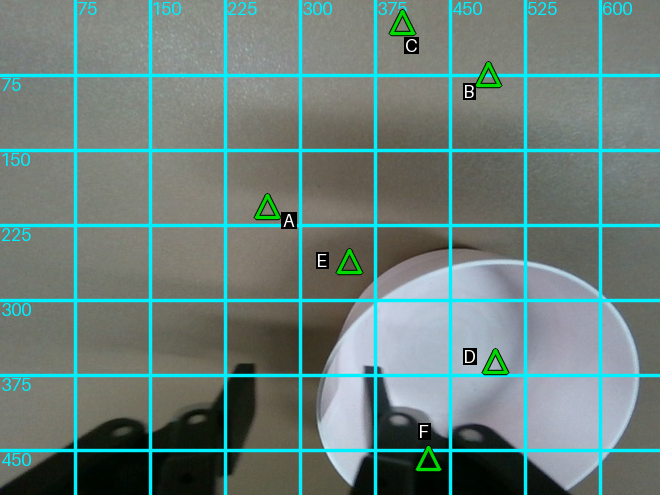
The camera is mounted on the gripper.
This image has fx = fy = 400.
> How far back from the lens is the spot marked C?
Somewhere near 14.5 cm.
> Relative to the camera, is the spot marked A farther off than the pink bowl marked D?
Nope.
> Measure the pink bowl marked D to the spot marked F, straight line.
Best guess: 9.8 cm.
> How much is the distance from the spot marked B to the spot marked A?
Just about 10.0 cm.
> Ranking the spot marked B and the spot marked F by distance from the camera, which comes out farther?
Probably the spot marked B.
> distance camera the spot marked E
Roughly 17.4 cm.
